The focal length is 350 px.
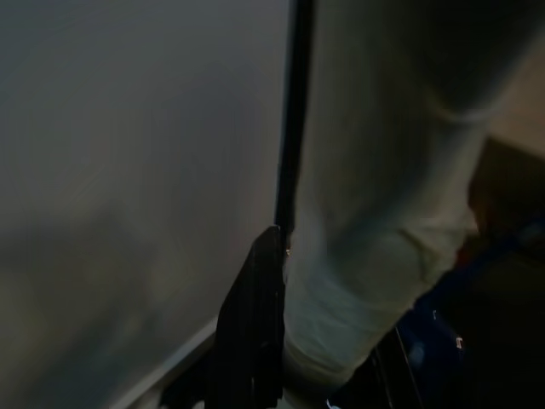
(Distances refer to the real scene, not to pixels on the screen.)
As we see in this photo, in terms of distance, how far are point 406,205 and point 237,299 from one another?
0.137ft

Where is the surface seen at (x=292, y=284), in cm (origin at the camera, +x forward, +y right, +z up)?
(6.3, 0.3, -1.5)

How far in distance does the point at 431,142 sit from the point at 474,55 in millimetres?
11

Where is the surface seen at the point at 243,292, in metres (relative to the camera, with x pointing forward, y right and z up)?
(0.076, -0.007, -0.019)

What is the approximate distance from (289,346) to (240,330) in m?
0.010

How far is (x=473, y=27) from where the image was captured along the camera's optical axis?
0.040 meters

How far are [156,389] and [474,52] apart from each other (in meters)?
0.711

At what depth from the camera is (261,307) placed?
7.1cm

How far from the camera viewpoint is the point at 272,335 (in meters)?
0.067

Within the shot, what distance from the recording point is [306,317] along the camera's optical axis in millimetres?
61

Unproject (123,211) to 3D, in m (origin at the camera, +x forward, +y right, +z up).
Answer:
(0.298, -0.131, -0.007)

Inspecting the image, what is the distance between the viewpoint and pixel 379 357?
2.61 inches

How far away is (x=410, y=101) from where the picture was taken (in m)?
0.046

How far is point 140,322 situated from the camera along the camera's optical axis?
43.6 centimetres

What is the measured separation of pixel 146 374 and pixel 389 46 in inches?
25.23

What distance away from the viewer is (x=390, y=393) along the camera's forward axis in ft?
0.209

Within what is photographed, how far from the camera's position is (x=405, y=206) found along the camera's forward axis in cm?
5.2

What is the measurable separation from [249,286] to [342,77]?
47 mm
